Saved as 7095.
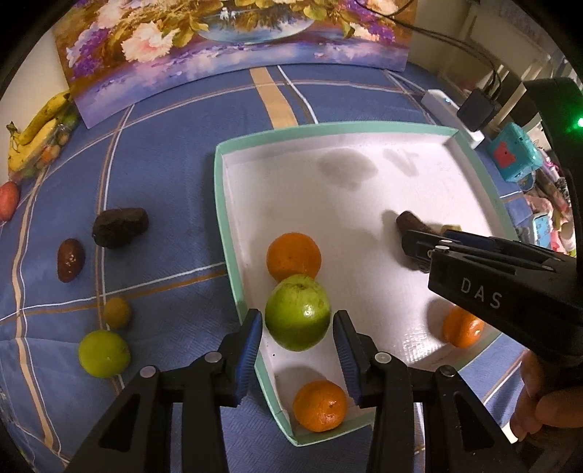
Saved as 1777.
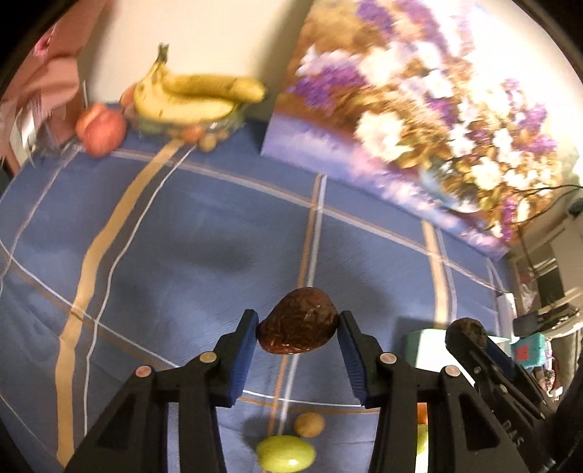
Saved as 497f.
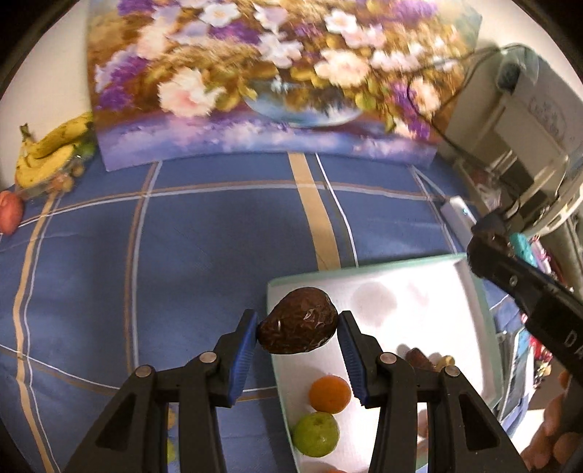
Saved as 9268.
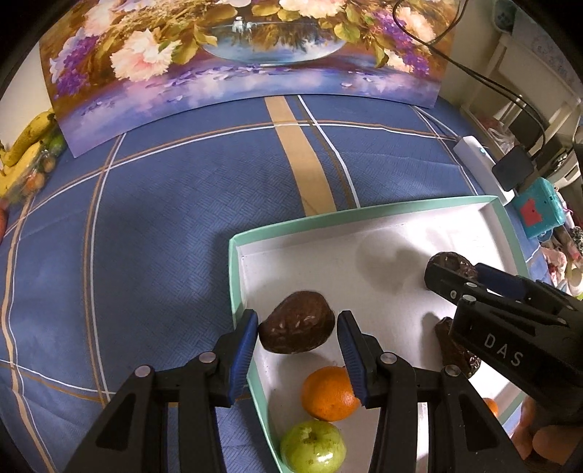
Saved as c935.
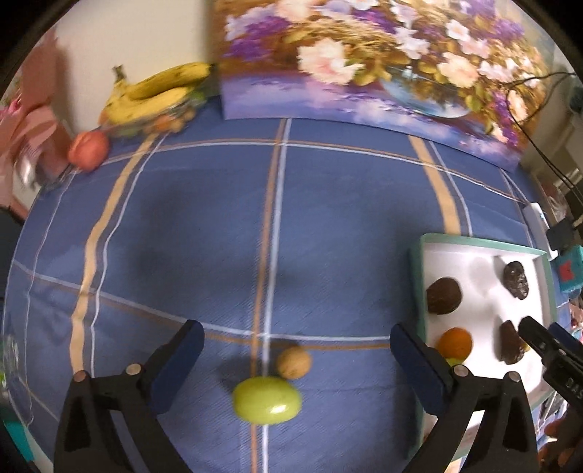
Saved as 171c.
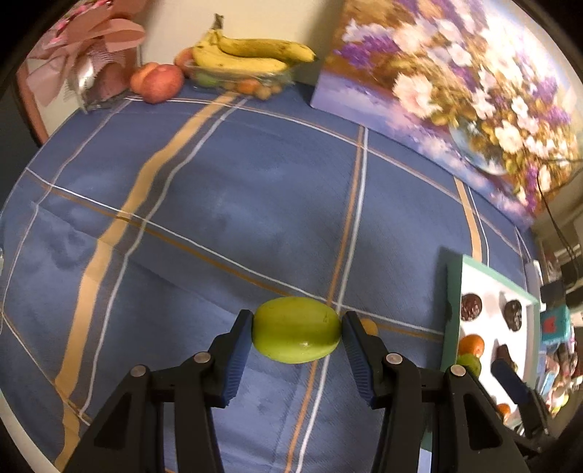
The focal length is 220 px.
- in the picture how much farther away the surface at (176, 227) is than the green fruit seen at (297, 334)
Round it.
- 8 centimeters
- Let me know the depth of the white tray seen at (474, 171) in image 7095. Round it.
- 20 centimeters
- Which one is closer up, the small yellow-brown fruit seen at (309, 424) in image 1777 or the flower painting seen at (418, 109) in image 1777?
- The small yellow-brown fruit
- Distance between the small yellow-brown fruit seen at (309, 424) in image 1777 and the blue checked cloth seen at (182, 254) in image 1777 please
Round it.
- 20 centimeters
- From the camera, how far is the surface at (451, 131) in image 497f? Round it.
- 38 centimeters
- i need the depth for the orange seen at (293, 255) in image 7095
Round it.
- 13 centimeters
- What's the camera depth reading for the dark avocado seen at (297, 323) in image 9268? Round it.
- 11 centimeters
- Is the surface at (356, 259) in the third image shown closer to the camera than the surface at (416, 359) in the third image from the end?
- No
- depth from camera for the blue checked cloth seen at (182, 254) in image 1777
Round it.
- 20 centimeters
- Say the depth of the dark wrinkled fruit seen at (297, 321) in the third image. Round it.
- 11 centimeters
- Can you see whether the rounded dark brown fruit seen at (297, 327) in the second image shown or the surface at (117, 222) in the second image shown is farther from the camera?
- The surface at (117, 222) in the second image shown
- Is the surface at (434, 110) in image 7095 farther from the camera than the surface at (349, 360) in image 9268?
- Yes
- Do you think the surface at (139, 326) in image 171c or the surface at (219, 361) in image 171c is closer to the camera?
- The surface at (219, 361) in image 171c
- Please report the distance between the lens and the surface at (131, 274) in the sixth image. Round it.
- 16 centimeters
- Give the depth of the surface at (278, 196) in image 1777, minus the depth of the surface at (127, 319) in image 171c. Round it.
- 12 centimeters
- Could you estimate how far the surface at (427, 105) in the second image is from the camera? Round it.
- 20 centimeters
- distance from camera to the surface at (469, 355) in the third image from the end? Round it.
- 11 centimeters
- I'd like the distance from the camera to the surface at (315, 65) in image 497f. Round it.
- 20 centimeters
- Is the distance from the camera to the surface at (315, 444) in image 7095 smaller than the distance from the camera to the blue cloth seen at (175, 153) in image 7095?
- Yes
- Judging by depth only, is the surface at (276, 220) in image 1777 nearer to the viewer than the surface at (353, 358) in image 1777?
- No
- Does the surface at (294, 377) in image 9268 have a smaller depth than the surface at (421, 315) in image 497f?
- Yes
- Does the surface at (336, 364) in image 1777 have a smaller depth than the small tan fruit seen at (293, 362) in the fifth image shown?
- No
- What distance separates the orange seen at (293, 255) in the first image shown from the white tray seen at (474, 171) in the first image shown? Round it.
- 25 centimeters
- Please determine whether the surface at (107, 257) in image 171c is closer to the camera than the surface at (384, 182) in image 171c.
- Yes
